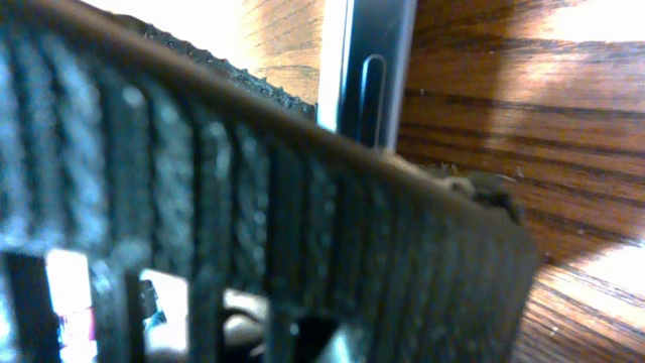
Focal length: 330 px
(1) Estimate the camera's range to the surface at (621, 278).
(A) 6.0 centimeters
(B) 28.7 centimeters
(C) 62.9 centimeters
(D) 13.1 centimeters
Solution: (A) 6.0 centimeters
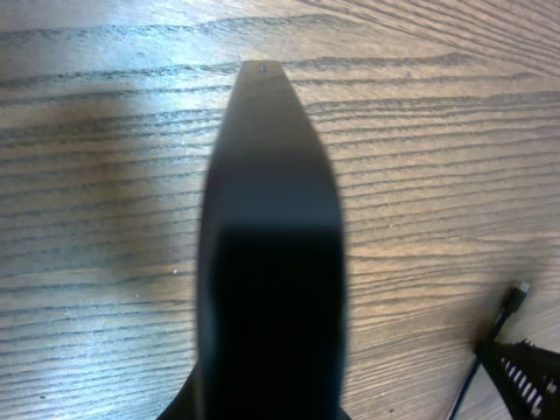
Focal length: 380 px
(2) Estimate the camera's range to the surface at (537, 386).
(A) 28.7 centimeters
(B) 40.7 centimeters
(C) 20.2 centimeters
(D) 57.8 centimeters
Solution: (A) 28.7 centimeters
